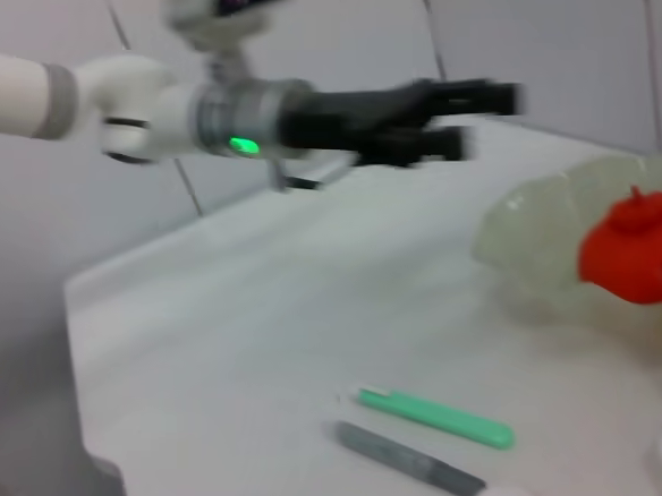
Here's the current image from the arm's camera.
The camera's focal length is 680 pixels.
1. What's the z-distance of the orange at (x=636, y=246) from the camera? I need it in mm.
484mm
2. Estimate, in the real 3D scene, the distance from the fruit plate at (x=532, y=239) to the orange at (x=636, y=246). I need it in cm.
10.7cm
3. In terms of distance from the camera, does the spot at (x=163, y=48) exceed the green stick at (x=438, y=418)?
yep
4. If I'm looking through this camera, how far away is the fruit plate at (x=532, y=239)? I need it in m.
0.582m
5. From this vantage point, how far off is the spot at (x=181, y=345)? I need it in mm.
656mm
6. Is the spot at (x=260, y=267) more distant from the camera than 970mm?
nope
